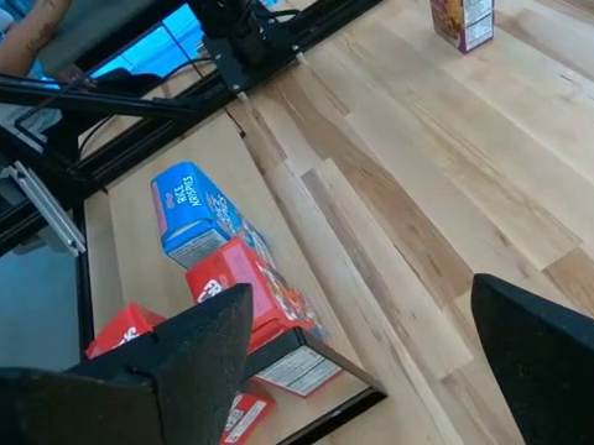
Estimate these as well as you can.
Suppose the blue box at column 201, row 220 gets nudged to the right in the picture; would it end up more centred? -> yes
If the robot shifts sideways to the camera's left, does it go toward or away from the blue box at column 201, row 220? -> toward
